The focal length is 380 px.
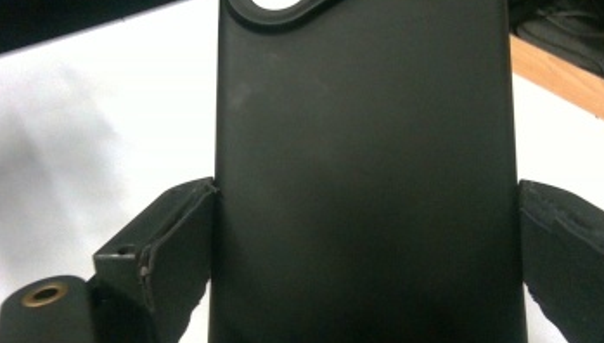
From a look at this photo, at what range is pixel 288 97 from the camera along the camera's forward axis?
96 millimetres

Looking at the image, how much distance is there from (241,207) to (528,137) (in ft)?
0.914

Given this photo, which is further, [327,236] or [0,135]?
[0,135]

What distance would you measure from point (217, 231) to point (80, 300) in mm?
37

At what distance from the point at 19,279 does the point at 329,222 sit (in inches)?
8.74

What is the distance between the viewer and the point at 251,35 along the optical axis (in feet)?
0.325

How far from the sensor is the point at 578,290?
67 millimetres

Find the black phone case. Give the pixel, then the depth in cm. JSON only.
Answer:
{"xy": [366, 163], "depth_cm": 9.1}

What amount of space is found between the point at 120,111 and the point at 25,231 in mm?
116

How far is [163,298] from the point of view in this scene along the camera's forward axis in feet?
0.239

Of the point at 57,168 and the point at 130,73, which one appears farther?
the point at 130,73

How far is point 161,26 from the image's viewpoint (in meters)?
0.402

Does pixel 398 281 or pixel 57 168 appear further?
pixel 57 168

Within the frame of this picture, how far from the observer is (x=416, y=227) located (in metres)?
0.088

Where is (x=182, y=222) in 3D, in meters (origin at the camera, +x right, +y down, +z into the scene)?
(-0.025, 0.011, 0.079)

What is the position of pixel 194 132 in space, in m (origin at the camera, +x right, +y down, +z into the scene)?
(-0.083, -0.030, 0.301)

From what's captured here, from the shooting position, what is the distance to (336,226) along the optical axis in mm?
91

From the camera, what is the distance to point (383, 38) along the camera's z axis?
9.4 centimetres
